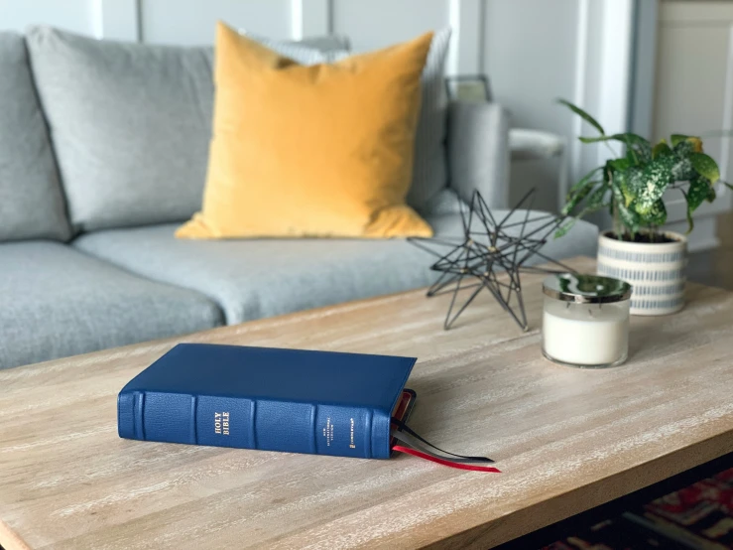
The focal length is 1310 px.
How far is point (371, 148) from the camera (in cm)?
220.7
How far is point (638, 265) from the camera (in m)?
1.745
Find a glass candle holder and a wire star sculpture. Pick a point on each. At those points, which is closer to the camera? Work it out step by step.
Glass candle holder: pixel (585, 320), depth ~ 153.2 cm
Wire star sculpture: pixel (491, 254), depth ~ 171.2 cm
Compare the depths: 153.2 < 171.2
Closer to the camera: glass candle holder
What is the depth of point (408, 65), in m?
2.252
